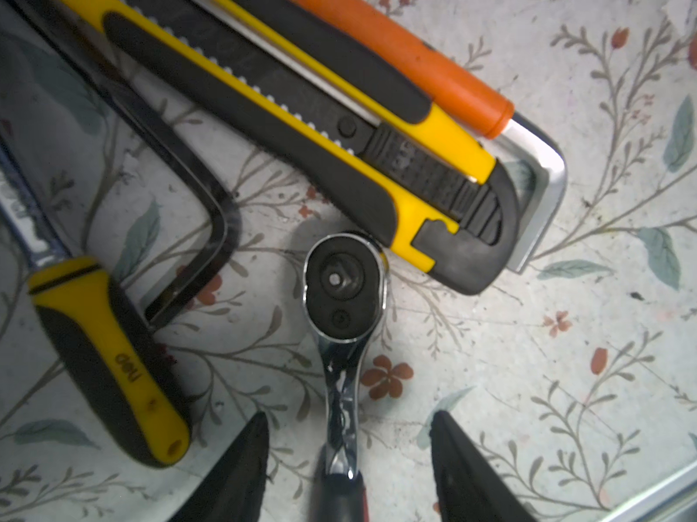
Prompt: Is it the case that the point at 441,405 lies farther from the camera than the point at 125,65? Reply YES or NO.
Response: YES

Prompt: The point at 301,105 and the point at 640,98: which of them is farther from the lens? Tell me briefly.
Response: The point at 640,98 is deeper.

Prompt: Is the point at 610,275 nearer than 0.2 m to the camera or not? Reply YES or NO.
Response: YES

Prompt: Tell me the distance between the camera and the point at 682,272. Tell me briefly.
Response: The point at 682,272 sits about 0.115 m away.

